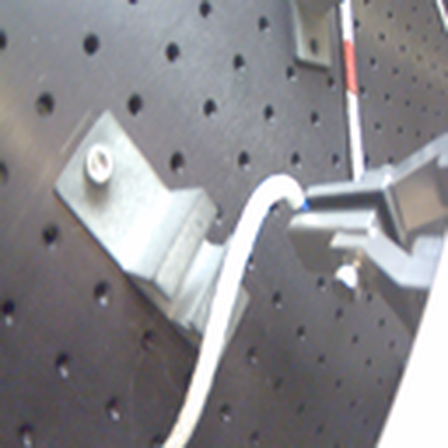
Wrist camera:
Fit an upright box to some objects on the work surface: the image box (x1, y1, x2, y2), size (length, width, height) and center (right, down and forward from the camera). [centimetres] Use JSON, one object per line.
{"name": "silver metal bracket", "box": [56, 112, 228, 343], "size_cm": [7.2, 2.9, 2.8], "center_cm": [-2.2, 0.3, 12.8]}

